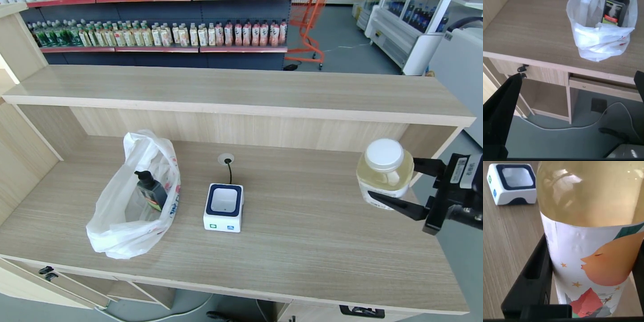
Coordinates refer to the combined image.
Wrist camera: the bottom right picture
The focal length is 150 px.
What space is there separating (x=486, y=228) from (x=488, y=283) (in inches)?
5.04

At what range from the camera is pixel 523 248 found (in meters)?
0.390

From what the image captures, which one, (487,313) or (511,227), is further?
(511,227)

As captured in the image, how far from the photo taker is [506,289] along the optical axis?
332mm

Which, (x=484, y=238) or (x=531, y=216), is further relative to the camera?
(x=531, y=216)

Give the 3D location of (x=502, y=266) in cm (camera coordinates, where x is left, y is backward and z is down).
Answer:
(13.7, -34.9, 5.6)

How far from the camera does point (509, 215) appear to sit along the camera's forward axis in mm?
411

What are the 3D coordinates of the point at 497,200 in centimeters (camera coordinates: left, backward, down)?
(16.7, -39.4, -10.6)

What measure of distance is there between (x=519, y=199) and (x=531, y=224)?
0.252 feet

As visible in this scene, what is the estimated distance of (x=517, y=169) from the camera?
41.5 cm

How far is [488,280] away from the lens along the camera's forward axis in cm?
32.5

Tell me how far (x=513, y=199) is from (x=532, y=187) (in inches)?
2.45

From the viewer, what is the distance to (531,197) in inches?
17.18

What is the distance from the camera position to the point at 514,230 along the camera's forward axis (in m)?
0.401

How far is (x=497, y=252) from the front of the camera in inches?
14.02

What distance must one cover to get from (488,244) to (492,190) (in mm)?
147
